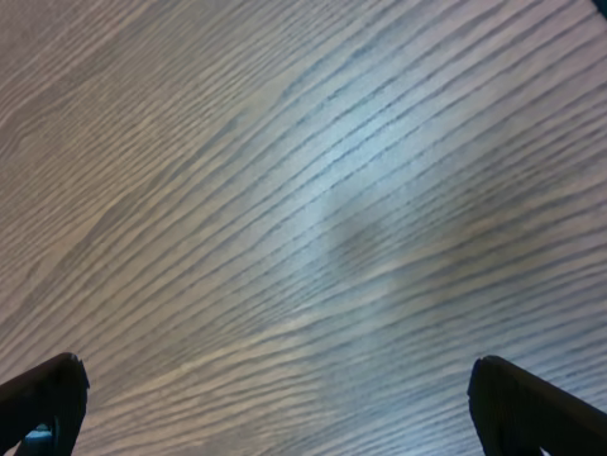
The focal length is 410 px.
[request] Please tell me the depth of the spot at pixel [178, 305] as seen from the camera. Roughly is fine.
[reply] 27 centimetres
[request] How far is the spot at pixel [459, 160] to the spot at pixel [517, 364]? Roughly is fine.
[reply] 11 centimetres
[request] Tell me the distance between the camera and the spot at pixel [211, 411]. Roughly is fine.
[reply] 28 centimetres
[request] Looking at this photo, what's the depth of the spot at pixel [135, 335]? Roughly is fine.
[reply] 29 centimetres
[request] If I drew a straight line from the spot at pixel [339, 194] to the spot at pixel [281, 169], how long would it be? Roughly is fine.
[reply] 4 centimetres
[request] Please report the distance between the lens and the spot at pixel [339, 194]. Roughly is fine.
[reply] 24 centimetres
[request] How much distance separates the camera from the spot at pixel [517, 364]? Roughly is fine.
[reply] 22 centimetres
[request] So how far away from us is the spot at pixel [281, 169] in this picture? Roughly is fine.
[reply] 24 centimetres
